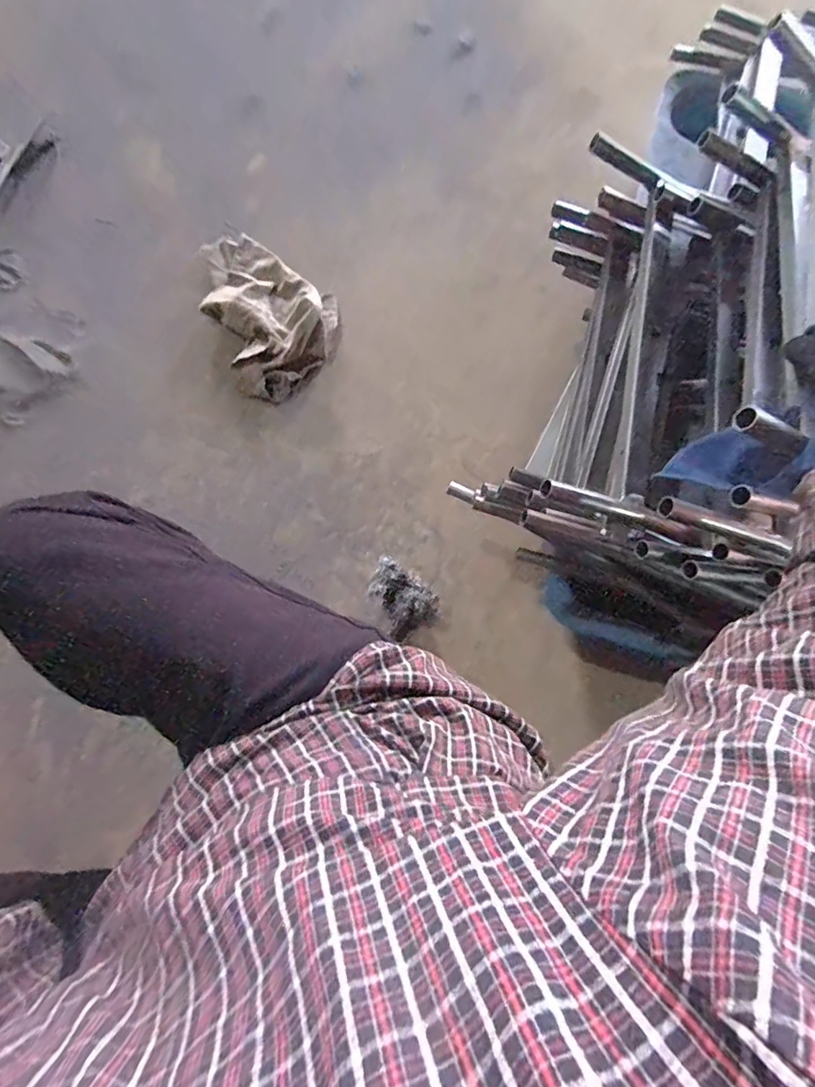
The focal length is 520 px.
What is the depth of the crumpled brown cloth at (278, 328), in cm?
94.1
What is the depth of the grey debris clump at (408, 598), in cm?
83.0
